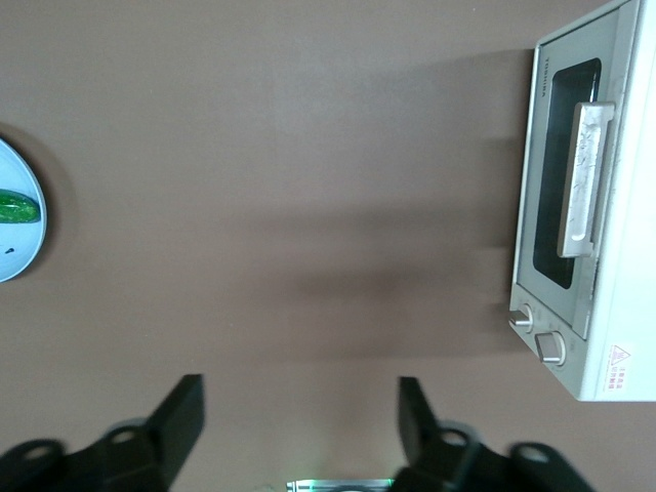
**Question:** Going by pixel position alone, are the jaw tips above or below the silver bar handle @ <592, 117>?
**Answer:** below

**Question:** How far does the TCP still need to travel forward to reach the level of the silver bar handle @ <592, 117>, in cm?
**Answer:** 19.8 centimetres

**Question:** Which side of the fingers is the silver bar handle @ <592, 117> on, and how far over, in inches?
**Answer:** 9.0 inches to the right

